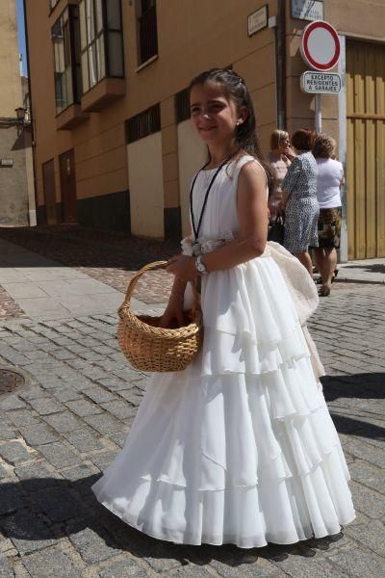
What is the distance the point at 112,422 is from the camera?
331 cm

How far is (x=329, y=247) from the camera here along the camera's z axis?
7039 mm

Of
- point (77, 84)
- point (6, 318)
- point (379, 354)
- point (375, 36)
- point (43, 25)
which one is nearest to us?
point (379, 354)

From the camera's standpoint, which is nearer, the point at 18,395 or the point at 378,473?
the point at 378,473

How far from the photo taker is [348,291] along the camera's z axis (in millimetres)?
7594

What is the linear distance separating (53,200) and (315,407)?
23555 mm

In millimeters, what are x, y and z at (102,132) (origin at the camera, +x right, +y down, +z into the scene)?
(-2606, -4528, 17516)

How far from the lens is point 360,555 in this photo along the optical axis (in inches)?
81.9

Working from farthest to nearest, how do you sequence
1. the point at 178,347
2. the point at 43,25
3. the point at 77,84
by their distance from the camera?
1. the point at 43,25
2. the point at 77,84
3. the point at 178,347

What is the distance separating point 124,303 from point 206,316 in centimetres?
29

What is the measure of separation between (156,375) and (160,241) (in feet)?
38.5

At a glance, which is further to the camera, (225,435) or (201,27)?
(201,27)

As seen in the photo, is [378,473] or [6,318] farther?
[6,318]

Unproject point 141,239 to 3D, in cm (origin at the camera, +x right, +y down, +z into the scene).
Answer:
(-122, -120, 1465)

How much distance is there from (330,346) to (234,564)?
10.1 ft

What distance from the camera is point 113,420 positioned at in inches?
132

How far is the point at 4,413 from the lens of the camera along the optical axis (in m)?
3.49

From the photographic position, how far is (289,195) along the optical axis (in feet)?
21.8

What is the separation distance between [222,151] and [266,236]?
13.6 inches

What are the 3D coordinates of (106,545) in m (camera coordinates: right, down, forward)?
(-0.31, 0.91, 2.15)

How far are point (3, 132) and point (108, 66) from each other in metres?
14.0

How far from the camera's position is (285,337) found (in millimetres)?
2092

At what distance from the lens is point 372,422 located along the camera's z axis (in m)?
3.29
